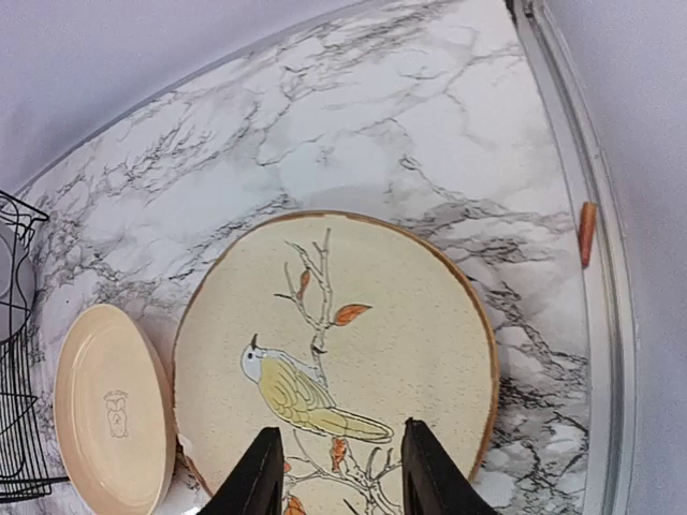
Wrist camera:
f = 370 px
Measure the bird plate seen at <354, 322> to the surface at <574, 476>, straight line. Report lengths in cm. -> That's roughly 14.7 cm.
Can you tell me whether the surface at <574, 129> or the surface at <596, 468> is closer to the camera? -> The surface at <596, 468>, I think.
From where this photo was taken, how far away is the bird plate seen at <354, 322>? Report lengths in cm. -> The bird plate seen at <354, 322> sits about 19.7 cm away.
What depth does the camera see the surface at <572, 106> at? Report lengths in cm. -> 22.4 cm from the camera.
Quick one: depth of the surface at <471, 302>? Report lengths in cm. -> Roughly 16.1 cm from the viewpoint.
